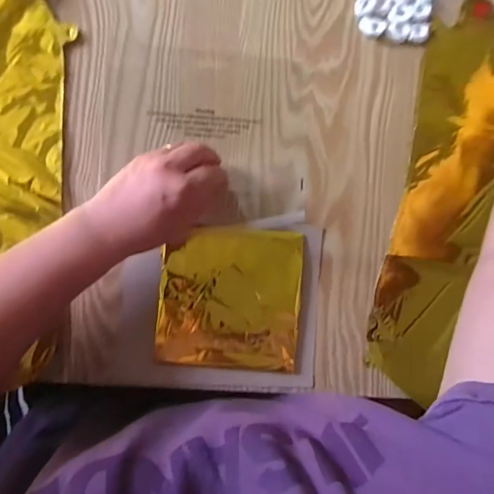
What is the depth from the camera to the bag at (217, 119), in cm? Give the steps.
Edges: (110, 159), (305, 159)
Physical size across the line of sight ≈ 19.6 cm
Apparent size = 305 - 110 = 195 px
Focal length ≈ 390 px
Distance = focal length × physical size / apparent size = 390 × 19.6 / 195 = 39.2 cm
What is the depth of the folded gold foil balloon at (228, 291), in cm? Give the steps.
Edges: (158, 299), (300, 299)
Physical size across the line of sight ≈ 14.1 cm
Apparent size = 300 - 158 = 142 px
Distance = focal length × physical size / apparent size = 390 × 14.1 / 142 = 38.7 cm
